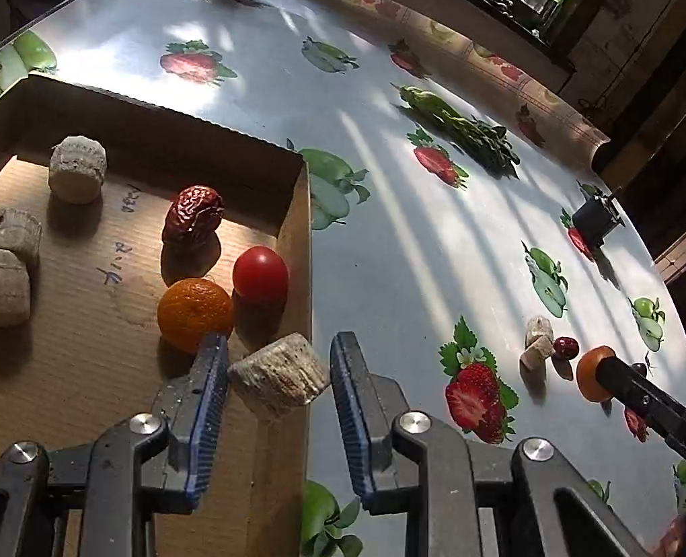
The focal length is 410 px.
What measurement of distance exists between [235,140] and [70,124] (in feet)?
0.377

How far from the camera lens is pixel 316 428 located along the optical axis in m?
0.207

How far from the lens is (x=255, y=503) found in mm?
167

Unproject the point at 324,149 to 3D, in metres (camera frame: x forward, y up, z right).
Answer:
(0.343, 0.110, -0.014)

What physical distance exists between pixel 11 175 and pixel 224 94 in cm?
19.9

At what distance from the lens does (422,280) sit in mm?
308

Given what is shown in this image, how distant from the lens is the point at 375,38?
1.905 feet

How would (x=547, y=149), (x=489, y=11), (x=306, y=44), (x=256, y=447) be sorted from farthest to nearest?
(x=489, y=11) > (x=547, y=149) > (x=306, y=44) > (x=256, y=447)

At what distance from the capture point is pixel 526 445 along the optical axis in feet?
0.247

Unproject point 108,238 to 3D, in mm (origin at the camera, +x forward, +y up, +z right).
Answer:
(200, 20, -128)

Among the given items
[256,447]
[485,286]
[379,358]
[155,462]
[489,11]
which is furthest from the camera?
[489,11]

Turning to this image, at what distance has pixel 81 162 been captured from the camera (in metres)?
0.182

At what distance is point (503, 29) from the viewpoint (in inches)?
44.59

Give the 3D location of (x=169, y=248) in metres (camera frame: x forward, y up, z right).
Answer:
(0.216, 0.016, -0.097)

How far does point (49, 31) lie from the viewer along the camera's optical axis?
240 millimetres

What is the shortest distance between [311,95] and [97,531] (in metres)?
0.408

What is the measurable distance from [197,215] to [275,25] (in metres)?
0.393

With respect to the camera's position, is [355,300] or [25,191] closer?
[25,191]

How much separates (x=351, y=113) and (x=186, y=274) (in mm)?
271

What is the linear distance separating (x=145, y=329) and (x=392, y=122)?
353 mm

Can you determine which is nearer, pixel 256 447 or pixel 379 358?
pixel 256 447

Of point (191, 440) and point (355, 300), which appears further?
point (355, 300)

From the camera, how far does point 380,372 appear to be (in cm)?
24.6
